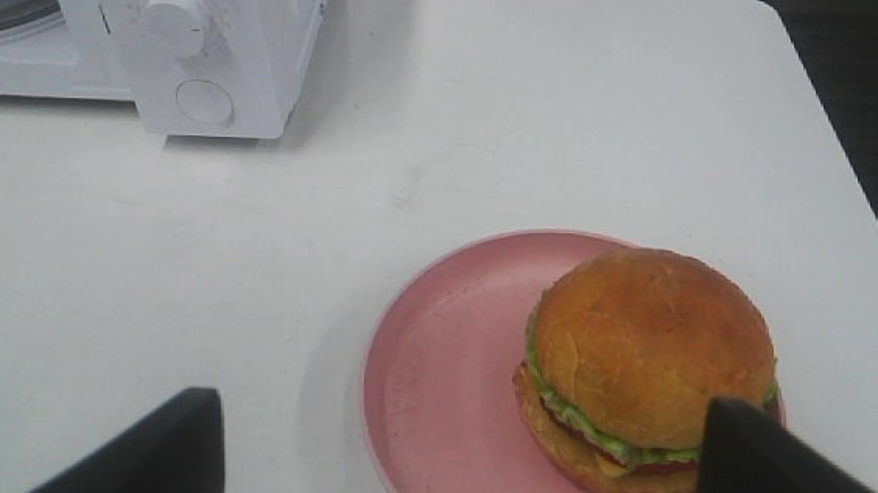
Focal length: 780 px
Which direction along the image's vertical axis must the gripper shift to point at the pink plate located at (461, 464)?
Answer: down
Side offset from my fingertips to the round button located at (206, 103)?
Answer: 16.3 cm to the left
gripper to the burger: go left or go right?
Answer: right
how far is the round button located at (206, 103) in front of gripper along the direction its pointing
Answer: 40.8 cm
